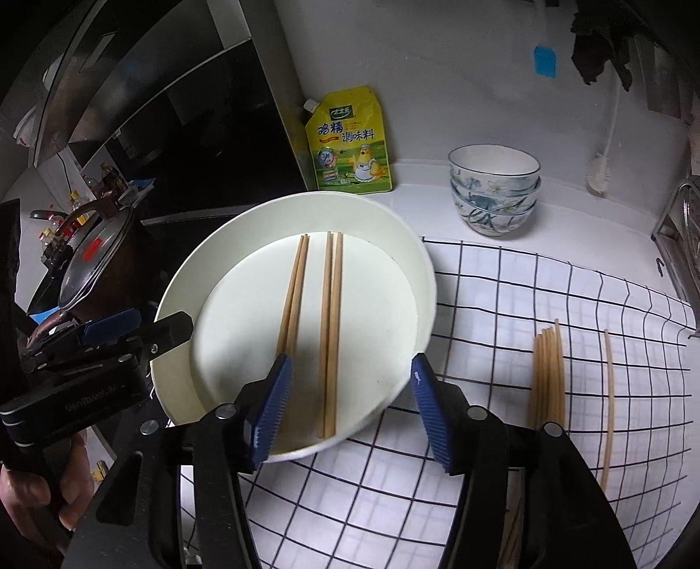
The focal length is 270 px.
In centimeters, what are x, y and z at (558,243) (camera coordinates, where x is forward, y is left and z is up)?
(29.2, -29.4, 7.9)

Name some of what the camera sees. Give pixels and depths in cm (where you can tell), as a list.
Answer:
- dish (405,263): 26.7 cm
- paler single stick (610,394)
- bowls (495,193): 24.3 cm
- checked cloth (503,307): 25.7 cm

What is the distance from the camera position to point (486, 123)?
0.289 meters

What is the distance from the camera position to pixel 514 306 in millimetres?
255

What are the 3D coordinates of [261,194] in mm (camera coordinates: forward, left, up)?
(432, 159, 183)

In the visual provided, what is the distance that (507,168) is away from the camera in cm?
28.1

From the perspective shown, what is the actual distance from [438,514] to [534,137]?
1.545 feet

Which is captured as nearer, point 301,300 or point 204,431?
point 204,431

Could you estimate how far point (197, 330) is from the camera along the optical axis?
29.1 cm

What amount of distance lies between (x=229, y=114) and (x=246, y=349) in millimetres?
338

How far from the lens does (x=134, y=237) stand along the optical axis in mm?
271

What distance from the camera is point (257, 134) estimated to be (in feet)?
1.075

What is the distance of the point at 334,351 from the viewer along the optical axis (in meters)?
0.240

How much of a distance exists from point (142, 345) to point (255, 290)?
205mm

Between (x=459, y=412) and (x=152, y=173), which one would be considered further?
(x=152, y=173)

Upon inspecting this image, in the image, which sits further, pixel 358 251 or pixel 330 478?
pixel 358 251

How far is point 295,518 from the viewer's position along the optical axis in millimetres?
177

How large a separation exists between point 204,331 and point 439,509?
310 millimetres
